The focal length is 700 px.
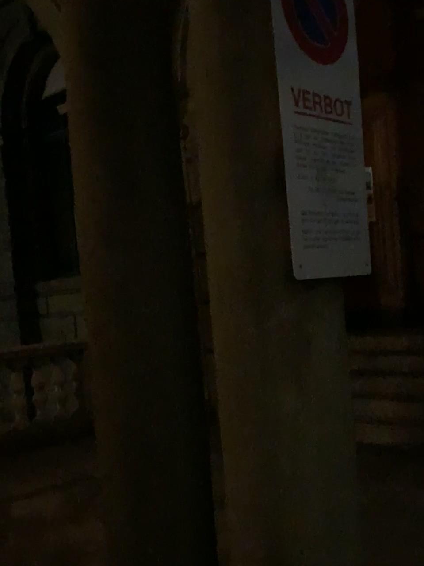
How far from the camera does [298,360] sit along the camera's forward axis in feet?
6.55

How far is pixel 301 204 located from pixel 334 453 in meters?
0.73

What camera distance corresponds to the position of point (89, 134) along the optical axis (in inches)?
99.2

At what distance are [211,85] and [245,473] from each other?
1132 millimetres

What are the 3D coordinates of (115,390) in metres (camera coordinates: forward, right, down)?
(2.49, -0.34, 0.38)

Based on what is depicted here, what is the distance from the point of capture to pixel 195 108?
6.93ft

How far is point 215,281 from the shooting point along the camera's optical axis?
2.12 meters

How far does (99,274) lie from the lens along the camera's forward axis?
2.52 m

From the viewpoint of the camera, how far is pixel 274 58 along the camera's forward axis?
2004mm

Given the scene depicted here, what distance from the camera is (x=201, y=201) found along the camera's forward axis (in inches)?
83.9

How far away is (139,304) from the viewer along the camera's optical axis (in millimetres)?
2499

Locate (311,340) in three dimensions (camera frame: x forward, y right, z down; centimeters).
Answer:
(200, 29, 17)

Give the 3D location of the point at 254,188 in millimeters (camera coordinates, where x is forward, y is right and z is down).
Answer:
(2011, 123, -270)

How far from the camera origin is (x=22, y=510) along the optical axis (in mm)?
4575
